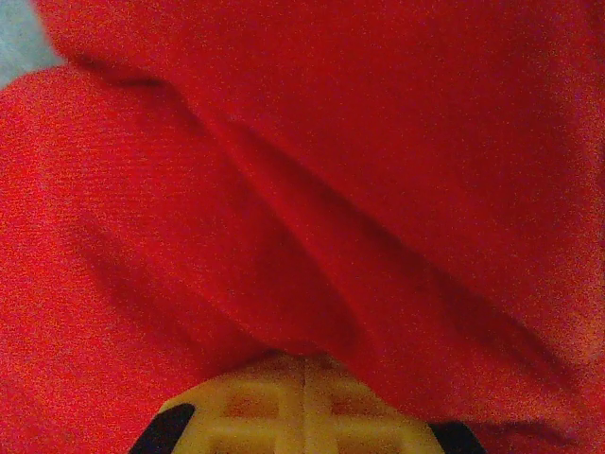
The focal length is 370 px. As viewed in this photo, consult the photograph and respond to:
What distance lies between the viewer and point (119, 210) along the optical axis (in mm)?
63

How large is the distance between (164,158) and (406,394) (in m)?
0.06

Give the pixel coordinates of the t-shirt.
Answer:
(331, 189)

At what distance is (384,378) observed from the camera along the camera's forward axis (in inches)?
2.49

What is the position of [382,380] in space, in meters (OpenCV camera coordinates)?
(0.013, 0.027, 0.063)

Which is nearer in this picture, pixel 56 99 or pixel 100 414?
pixel 56 99

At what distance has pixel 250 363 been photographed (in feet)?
0.26

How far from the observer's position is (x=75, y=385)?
0.277 ft

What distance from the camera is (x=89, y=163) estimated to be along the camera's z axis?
6.3 cm

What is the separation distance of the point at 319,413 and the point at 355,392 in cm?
1.2

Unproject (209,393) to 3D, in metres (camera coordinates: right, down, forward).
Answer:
(-0.018, 0.031, 0.067)

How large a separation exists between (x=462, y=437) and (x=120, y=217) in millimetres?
65

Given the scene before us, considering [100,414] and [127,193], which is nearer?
[127,193]

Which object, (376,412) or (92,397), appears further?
(92,397)

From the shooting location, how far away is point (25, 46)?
0.229 feet

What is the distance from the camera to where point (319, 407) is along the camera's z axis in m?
0.06

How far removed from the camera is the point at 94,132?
62mm
